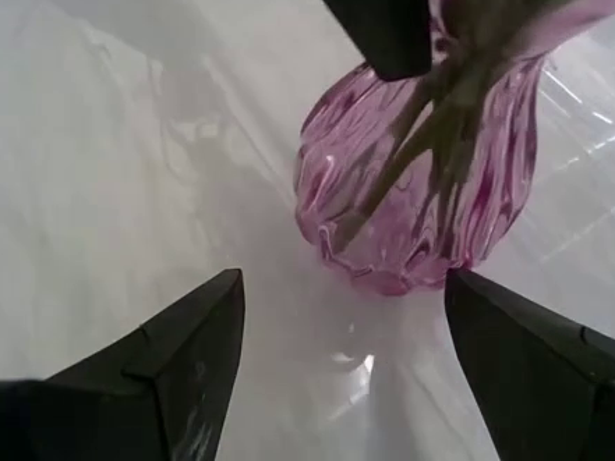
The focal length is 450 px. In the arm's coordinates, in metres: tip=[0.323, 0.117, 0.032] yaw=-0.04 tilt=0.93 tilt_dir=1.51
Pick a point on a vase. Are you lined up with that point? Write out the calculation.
Vase: at (414, 163)
Spot straight below the gripper: (332, 340)
Offset right in the image ~ 0.013 m
Offset up in the image ~ 0.022 m
Image right, in the arm's axes = (cos(yaw), sin(yaw)) = (cos(-0.04), sin(-0.04)) = (0.999, -0.040)
Image up, in the arm's axes = (-sin(yaw), cos(yaw)) = (0.040, 0.999)
Move = offset right * image right + offset up * image up = 0.013 * (0.999, -0.040) + 0.022 * (0.040, 0.999) = (0.014, 0.021) m
Goal = tip + move = (0.323, 0.117) + (0.014, 0.021) = (0.337, 0.138) m
Length of the move = sqrt(0.014**2 + 0.021**2) = 0.025 m
Lined up (within 0.02 m)? 0.025 >= 0.02, so no
